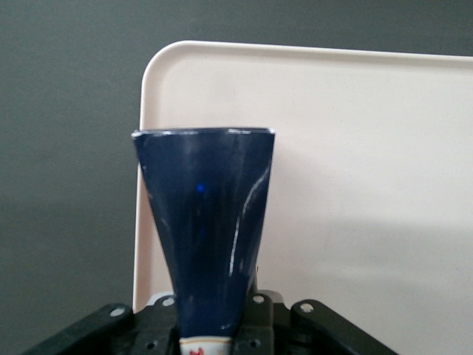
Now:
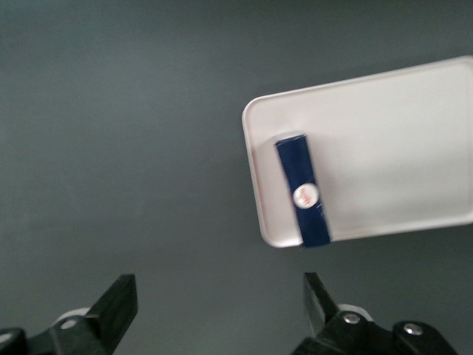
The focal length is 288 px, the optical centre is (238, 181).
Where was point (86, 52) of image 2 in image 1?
out of view
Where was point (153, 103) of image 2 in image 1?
out of view
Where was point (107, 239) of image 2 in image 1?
out of view
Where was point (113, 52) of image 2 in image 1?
out of view
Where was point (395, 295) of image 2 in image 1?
out of view
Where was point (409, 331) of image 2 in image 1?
on the gripper
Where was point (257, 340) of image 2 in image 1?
out of view
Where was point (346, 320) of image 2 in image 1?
on the gripper
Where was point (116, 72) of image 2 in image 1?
out of view
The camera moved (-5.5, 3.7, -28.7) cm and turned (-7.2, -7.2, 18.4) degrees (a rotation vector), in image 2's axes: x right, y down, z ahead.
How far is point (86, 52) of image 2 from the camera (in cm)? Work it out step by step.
In image 1: out of view, so can't triangulate
Estimated depth ≈ 43.8 cm
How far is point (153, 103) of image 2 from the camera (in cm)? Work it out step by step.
In image 1: out of view, so can't triangulate
Estimated depth ≈ 44.7 cm
